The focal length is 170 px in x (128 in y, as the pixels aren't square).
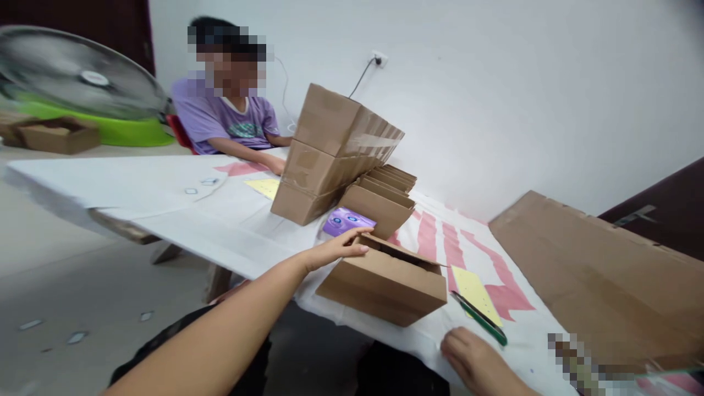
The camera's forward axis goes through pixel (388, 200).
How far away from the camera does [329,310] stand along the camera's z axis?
32.8 centimetres

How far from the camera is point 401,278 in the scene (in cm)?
30.1

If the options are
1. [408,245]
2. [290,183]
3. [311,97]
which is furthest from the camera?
[408,245]

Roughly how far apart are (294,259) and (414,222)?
61.3cm

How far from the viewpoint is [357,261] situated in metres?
0.29

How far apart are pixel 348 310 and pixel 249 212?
1.343 feet

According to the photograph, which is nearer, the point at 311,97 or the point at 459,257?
the point at 311,97

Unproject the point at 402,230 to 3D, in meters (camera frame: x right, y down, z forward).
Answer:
(0.059, 0.162, 0.703)

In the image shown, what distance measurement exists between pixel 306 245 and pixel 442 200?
114.5 centimetres

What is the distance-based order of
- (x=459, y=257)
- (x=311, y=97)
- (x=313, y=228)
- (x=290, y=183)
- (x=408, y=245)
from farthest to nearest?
(x=459, y=257) → (x=408, y=245) → (x=313, y=228) → (x=290, y=183) → (x=311, y=97)

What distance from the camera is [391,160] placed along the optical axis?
4.270ft

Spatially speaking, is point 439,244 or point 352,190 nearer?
point 352,190

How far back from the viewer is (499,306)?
0.53 m

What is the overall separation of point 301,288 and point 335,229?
19.4cm

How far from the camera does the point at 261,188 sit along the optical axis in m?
0.58

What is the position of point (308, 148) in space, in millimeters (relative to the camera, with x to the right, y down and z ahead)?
(-177, -152, 378)

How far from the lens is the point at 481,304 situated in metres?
0.51

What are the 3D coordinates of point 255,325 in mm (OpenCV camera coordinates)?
(-167, 206, 215)

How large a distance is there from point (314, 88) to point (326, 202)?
35.3cm

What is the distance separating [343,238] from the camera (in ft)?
1.09

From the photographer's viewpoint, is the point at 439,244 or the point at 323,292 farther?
the point at 439,244

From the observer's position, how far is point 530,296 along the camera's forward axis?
2.185 feet

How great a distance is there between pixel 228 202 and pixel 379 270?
1.607 feet
